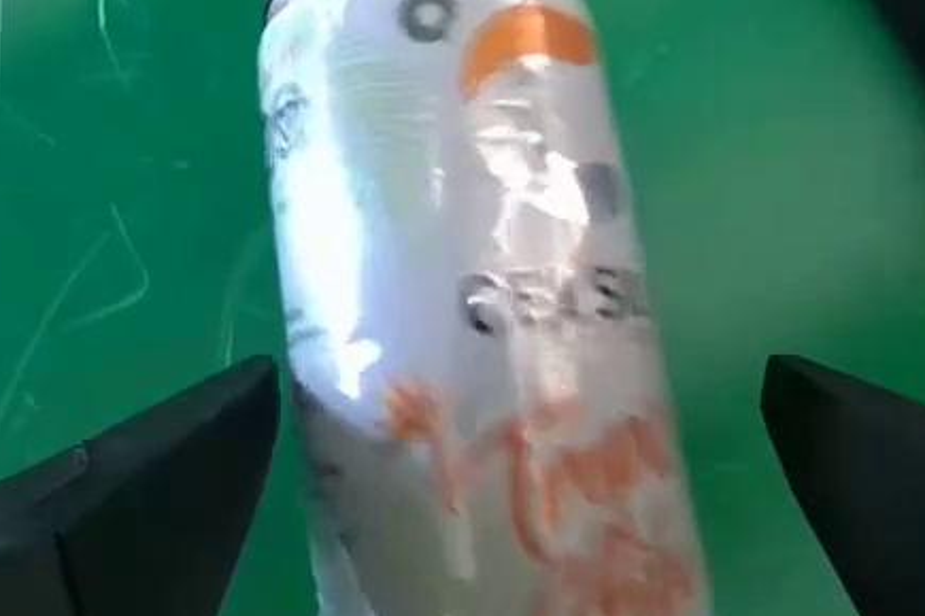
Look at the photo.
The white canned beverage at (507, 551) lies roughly 1.2 in from the fingertips.
